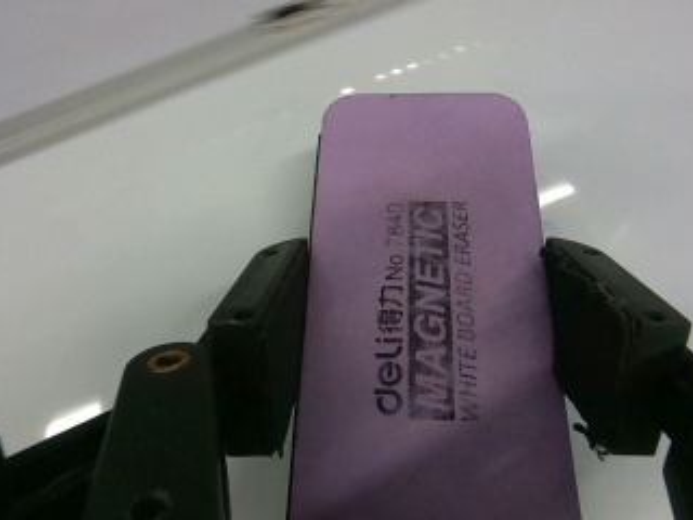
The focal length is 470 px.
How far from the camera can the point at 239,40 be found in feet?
0.56

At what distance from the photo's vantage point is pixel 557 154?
0.14 metres

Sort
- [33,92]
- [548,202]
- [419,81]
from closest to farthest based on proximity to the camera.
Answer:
[548,202] < [419,81] < [33,92]

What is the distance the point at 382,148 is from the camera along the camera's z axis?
101 mm

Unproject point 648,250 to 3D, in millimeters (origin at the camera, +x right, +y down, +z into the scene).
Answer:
(84, -3, 124)

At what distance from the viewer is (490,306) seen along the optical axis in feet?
0.28

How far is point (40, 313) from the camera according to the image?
137 mm

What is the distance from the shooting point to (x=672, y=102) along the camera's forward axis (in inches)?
5.62

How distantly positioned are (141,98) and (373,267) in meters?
0.12

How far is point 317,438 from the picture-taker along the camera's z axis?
0.08 m

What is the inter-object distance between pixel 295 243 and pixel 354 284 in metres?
0.01

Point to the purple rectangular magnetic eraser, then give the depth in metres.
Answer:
(425, 315), 0.085 metres

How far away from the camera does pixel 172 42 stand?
7.37 inches

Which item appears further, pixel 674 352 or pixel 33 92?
pixel 33 92

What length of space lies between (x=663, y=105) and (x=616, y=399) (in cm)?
12.2

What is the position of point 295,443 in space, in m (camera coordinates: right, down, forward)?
(-0.008, 0.031, 0.079)

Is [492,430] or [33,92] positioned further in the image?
[33,92]

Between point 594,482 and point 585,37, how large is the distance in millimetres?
142
